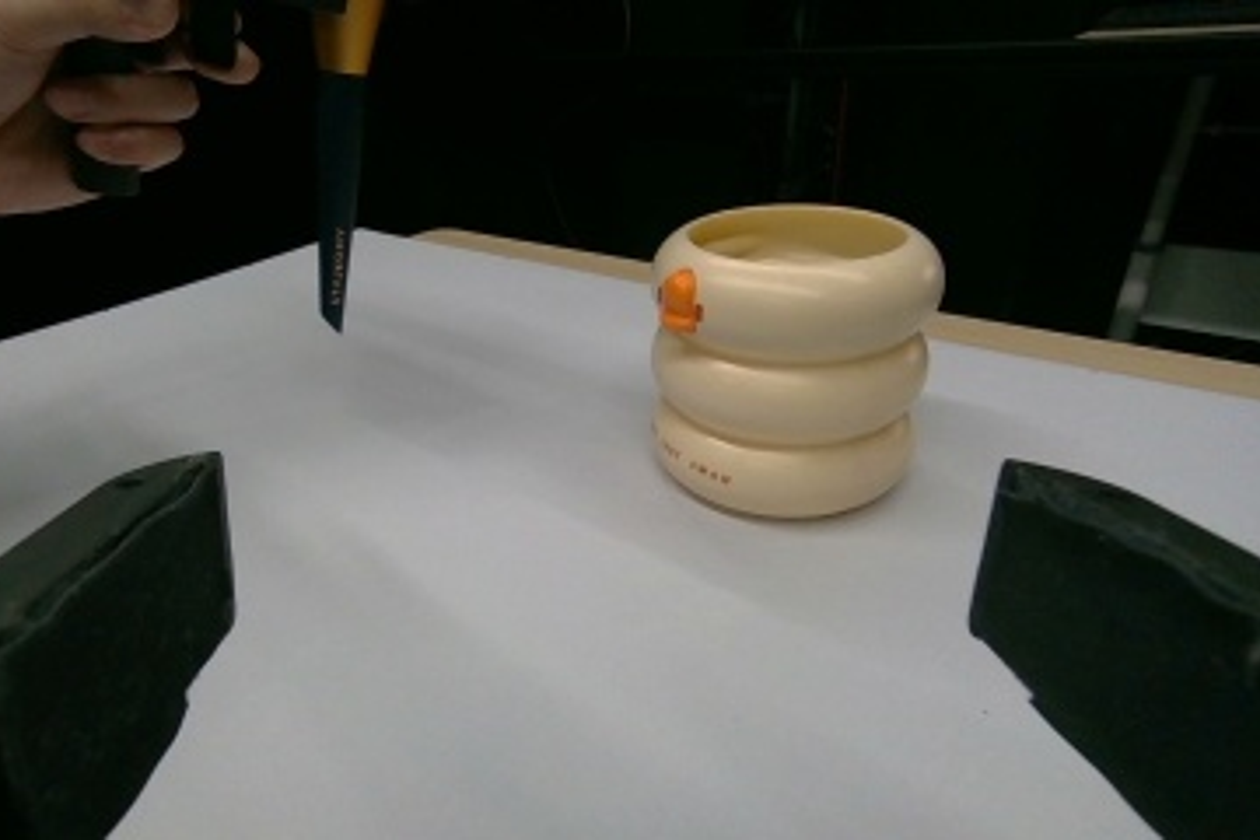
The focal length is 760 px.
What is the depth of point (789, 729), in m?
0.212
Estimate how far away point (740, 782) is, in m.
0.200
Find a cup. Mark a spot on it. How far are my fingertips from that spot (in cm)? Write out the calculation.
Where the fingertips would meet: at (583, 478), depth ≈ 11.2 cm
Cup: at (796, 285), depth ≈ 24.4 cm
Forward = object depth - fingertip depth = 24.4 - 11.2 = 13.2 cm
Right of the fingertips ≈ 7.9 cm
Down from the fingertips ≈ -5.2 cm
Total distance = sqrt(forward^2 + right^2 + down^2) = sqrt(13.2^2 + 7.9^2 + (-5.2)^2) = 16.2 cm
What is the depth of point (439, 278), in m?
0.574
